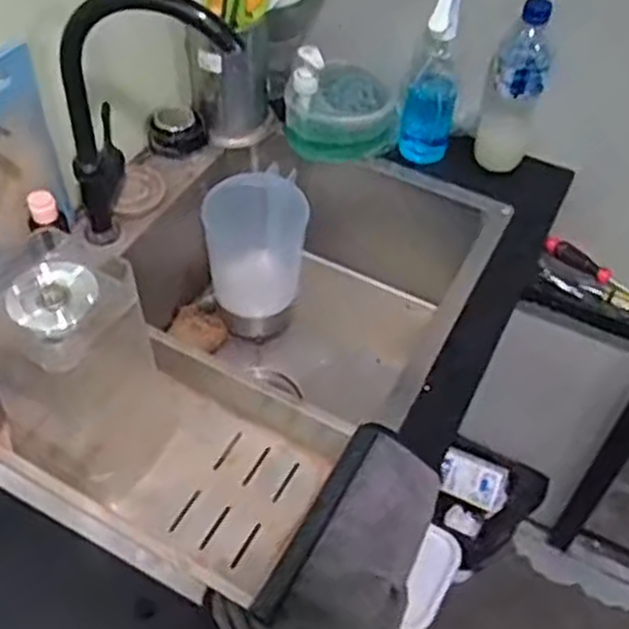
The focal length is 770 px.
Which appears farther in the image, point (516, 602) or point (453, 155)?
point (516, 602)

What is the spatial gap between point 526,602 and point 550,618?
0.199 ft

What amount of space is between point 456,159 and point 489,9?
201 mm

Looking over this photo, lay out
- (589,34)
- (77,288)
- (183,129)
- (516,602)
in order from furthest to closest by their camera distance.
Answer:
(516,602)
(589,34)
(183,129)
(77,288)

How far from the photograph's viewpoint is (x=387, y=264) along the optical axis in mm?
1114

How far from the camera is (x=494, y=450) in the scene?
1.60m

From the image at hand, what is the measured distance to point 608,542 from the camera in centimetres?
176.9

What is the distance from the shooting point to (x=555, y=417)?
4.742 feet

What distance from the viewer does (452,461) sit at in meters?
1.48

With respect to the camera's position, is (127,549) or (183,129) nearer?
(127,549)

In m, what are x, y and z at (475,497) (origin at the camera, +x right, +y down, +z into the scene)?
(0.306, 0.346, 1.486)

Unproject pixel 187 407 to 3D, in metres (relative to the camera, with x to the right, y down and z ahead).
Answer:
(-0.133, 0.097, 0.814)

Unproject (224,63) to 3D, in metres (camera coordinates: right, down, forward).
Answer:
(-0.112, -0.311, 0.944)

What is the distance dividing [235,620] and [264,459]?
0.18 metres

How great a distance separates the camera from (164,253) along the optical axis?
3.472ft

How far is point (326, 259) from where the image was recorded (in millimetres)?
1159

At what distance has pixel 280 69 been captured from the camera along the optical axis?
42.55 inches

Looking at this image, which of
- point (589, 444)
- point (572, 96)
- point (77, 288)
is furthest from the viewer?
point (589, 444)

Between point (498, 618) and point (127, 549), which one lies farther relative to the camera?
point (498, 618)

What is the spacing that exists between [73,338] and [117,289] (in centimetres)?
5.5

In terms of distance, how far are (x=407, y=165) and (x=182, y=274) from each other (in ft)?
1.12

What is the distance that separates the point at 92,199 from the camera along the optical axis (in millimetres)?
857

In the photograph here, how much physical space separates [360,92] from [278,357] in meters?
0.49
